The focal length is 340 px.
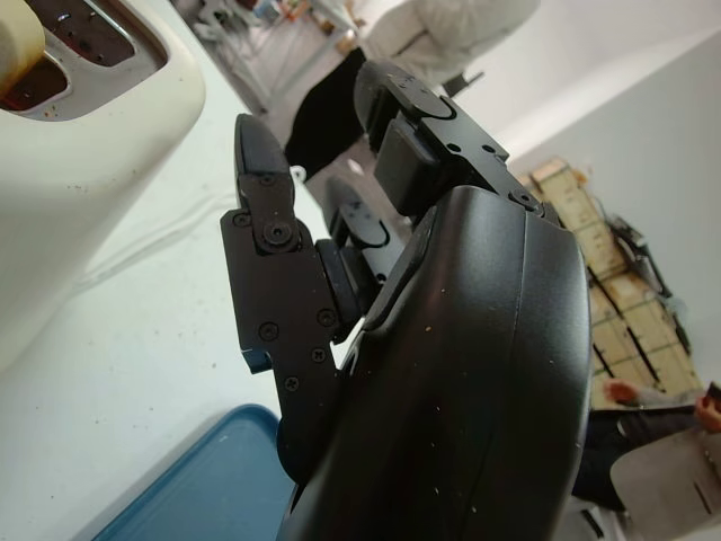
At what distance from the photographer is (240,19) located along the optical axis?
2103 mm

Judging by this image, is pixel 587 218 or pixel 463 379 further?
pixel 587 218

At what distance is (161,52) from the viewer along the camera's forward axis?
130 millimetres

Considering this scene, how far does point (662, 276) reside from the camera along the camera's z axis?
2.313 metres

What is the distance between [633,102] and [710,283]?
1.332m

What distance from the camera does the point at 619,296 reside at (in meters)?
2.330

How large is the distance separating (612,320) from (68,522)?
2985 mm

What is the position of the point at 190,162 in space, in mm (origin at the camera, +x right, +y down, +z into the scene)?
(-157, -102, 338)

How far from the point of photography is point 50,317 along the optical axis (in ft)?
0.623

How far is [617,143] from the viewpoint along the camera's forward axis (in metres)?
2.333

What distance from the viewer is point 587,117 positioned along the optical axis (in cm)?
239.3

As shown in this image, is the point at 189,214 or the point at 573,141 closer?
the point at 189,214

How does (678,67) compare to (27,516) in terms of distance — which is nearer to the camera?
(27,516)

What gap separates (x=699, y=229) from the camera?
220.1cm

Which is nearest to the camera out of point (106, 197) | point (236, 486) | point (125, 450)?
point (106, 197)

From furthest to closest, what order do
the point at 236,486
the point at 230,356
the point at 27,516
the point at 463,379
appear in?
the point at 230,356 > the point at 236,486 > the point at 27,516 > the point at 463,379

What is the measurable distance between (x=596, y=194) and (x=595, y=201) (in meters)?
0.072

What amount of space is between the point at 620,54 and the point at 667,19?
1.113 feet

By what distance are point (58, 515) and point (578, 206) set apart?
291.6 cm

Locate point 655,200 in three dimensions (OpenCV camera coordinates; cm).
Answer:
(210.1, -44.2, 228.0)

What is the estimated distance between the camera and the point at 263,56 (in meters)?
2.215

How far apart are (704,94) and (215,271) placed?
321.7cm

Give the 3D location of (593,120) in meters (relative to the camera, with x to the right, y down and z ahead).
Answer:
(1.742, -1.027, 2.382)
